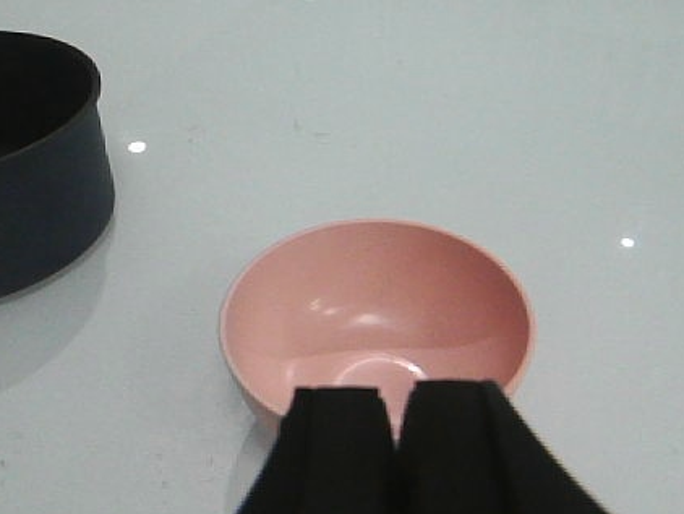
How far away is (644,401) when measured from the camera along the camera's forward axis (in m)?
0.38

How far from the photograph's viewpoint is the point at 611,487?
0.34m

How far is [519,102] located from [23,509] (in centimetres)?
44.0

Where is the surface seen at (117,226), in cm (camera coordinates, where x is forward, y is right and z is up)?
(48.5, -13.4, 1.9)

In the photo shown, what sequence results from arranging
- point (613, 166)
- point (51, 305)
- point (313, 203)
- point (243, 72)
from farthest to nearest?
1. point (243, 72)
2. point (613, 166)
3. point (313, 203)
4. point (51, 305)

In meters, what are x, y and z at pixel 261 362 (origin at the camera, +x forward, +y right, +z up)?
(0.364, -0.036, -0.047)

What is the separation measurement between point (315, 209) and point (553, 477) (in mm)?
418

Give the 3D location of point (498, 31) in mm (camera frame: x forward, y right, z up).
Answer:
(712, 142, 204)

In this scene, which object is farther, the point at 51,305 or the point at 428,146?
the point at 428,146

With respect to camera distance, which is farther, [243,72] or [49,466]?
[243,72]

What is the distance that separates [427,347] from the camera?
1.289 feet

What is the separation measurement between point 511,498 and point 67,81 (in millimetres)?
466

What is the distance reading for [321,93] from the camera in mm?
620

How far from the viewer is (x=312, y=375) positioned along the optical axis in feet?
1.26

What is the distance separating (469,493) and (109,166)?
43.5 centimetres

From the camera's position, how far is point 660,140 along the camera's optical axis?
1.857 ft

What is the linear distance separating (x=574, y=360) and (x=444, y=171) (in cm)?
18.0

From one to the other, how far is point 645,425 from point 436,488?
31.4 cm

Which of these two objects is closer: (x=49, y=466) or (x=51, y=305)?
(x=49, y=466)

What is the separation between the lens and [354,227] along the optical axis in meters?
0.39

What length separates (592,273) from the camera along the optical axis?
0.45m

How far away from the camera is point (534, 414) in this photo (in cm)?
37.4

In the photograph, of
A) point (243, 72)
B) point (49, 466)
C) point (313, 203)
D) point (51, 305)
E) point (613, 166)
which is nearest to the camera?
point (49, 466)
